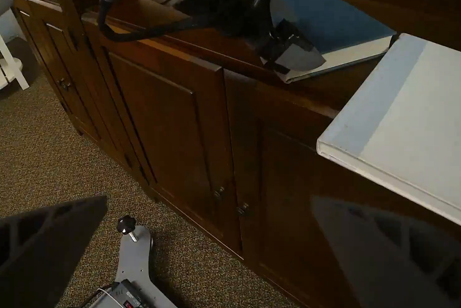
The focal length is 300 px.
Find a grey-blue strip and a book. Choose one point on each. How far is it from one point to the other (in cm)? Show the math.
Grey-blue strip: at (359, 117), depth ≈ 28.1 cm
Book: at (443, 126), depth ≈ 25.8 cm
Gap in the image plane ≈ 7.4 cm
Depth gap = 28.1 − 25.8 = 2.3 cm
Straight-line distance = √(gap in the image plane² + depth gap²) = √(7.4² + 2.3²) = 7.7 cm
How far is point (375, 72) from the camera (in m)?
0.329
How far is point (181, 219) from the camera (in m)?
1.103
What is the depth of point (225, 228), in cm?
78.8
